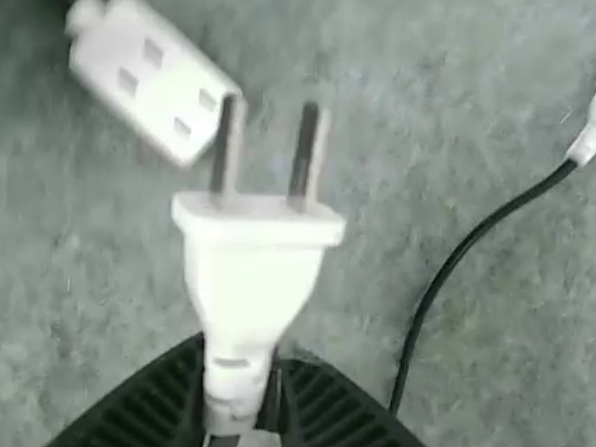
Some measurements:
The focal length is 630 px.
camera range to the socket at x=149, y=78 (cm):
19.7
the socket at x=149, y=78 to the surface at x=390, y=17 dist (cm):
9.0
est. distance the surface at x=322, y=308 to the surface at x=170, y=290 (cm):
5.8
